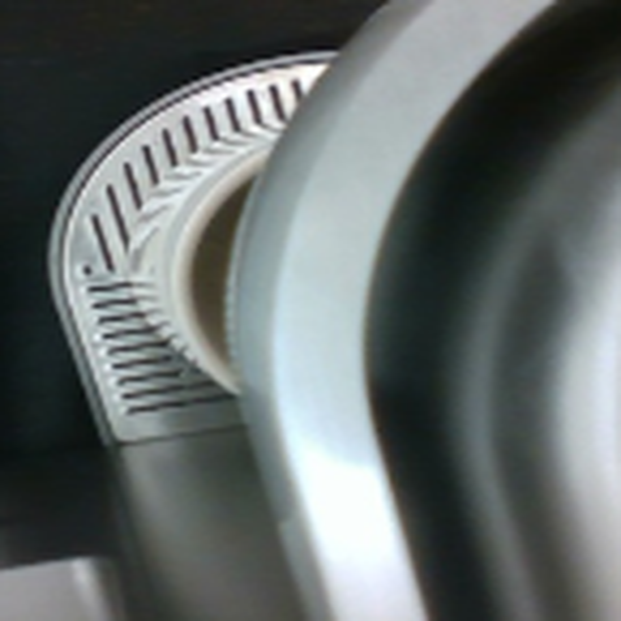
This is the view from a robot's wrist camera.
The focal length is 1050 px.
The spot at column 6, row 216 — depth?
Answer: Approx. 39.0 centimetres.
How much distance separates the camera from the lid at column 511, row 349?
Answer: Approx. 10.4 centimetres.
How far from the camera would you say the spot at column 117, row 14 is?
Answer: Approx. 38.7 centimetres.
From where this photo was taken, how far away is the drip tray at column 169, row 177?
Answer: Approx. 37.1 centimetres.
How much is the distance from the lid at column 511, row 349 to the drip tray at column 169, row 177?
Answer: Approx. 27.6 centimetres.
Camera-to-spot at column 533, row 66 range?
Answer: Approx. 11.6 centimetres.
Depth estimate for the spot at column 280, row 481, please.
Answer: Approx. 11.6 centimetres.
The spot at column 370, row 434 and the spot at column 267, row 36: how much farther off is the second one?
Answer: Approx. 27.9 centimetres.
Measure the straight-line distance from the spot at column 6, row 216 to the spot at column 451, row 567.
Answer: Approx. 28.8 centimetres.
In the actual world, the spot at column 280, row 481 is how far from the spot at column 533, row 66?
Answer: Approx. 4.9 centimetres.
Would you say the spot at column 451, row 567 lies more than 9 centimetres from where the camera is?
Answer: Yep.
